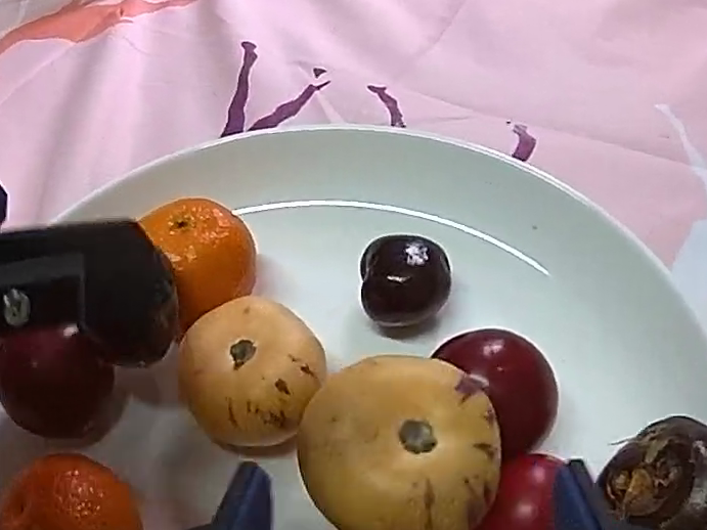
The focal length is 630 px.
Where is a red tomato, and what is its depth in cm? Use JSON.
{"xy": [523, 389], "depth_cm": 16.4}
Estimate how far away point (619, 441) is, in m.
0.18
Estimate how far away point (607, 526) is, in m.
0.09
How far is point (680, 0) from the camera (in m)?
0.40
